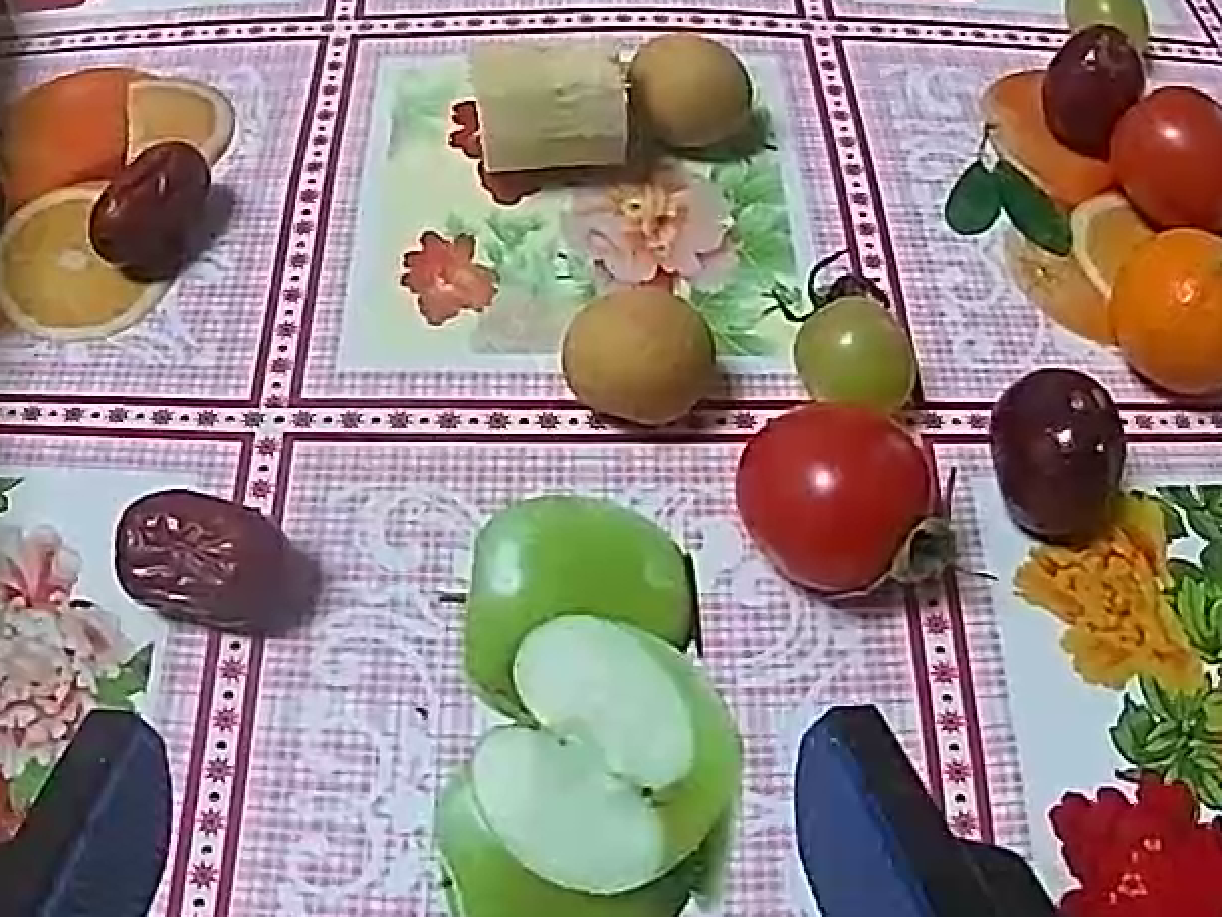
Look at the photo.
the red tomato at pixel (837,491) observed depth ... 8 inches
